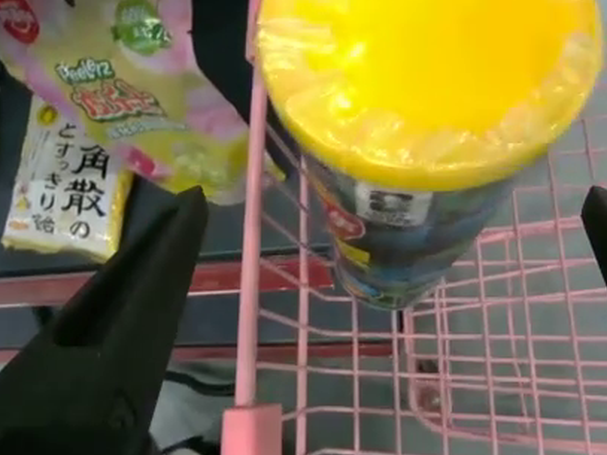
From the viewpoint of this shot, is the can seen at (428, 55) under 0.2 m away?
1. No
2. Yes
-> 2
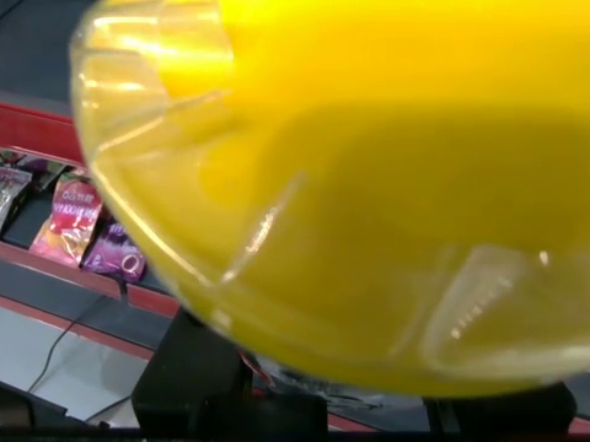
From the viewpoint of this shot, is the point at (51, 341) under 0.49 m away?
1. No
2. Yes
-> 1
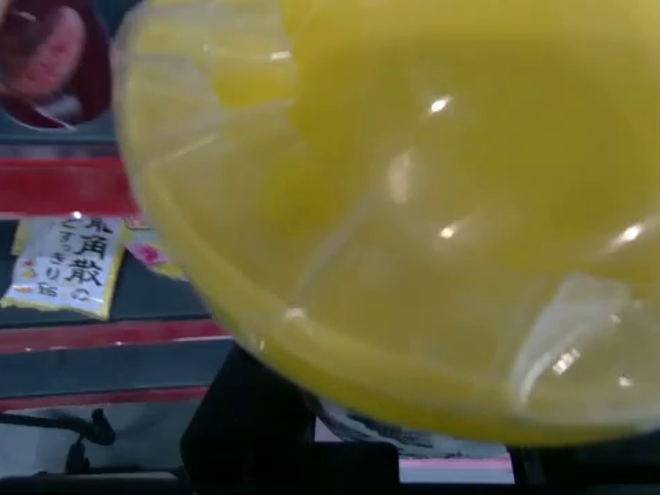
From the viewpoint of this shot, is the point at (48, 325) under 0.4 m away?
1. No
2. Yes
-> 1
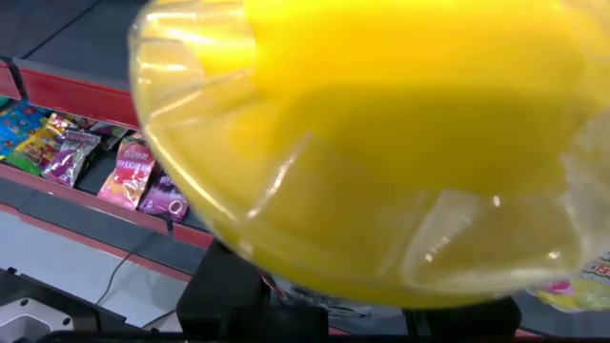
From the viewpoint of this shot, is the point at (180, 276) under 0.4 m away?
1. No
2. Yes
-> 1
